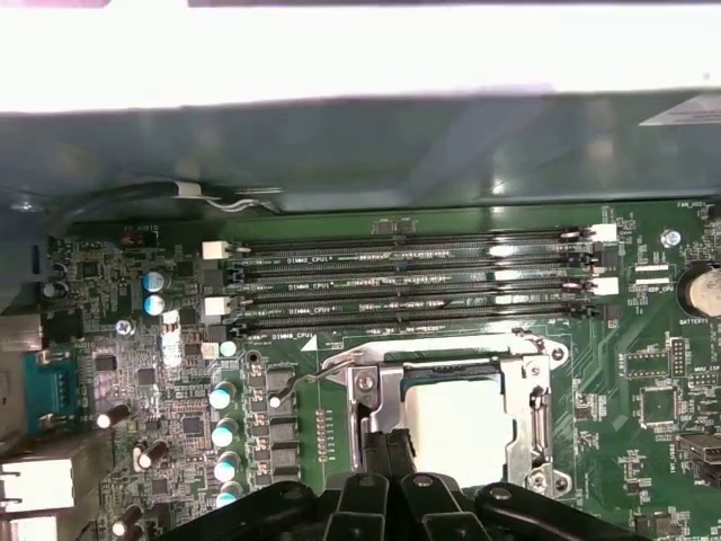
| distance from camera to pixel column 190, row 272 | 18 cm. |
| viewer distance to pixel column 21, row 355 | 16 cm. |
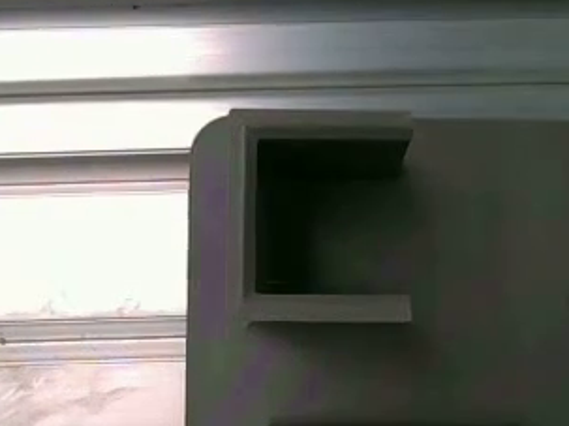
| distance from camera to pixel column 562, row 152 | 17 cm. |
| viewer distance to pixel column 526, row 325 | 17 cm. |
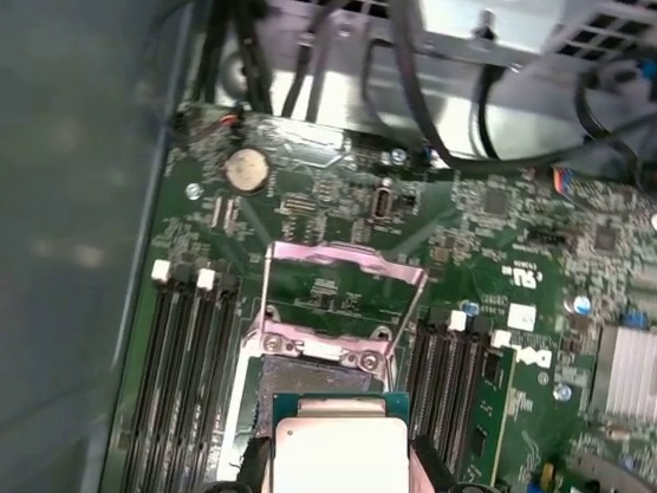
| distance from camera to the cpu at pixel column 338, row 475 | 14 cm. |
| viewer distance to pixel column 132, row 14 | 17 cm. |
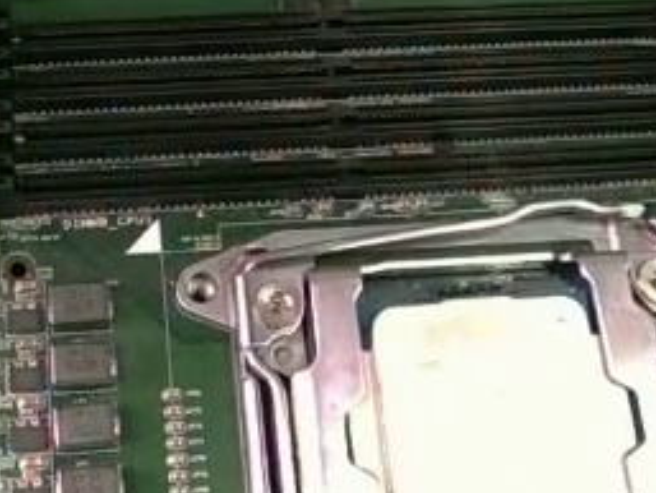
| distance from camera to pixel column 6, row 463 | 17 cm. |
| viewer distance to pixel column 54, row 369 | 17 cm. |
